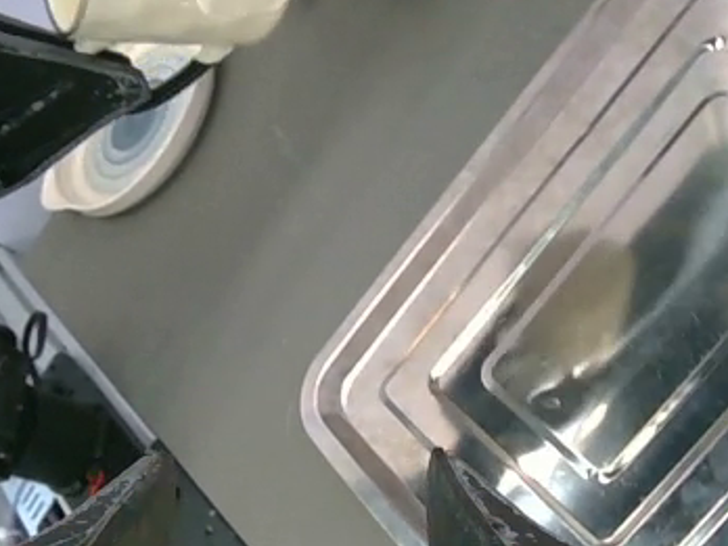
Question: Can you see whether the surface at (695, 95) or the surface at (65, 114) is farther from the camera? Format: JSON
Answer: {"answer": "surface at (695, 95)"}

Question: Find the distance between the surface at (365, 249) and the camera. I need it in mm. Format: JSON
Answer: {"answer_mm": 495}

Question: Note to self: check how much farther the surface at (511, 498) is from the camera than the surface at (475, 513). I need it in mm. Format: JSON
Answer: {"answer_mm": 263}

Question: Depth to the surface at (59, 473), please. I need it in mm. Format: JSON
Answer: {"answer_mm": 529}

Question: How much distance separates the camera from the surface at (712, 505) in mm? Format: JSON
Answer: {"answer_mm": 322}

